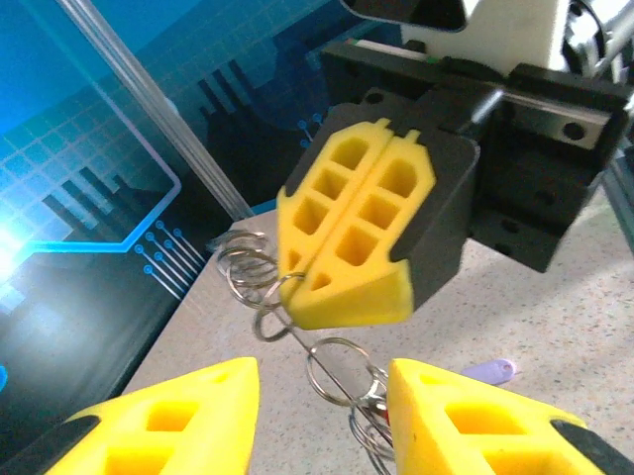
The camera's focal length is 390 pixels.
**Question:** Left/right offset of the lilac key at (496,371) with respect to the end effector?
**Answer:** 6.1 inches to the right

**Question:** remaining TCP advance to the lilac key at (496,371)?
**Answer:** 7.2 inches

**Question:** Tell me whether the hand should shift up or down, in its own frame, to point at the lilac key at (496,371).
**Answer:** down

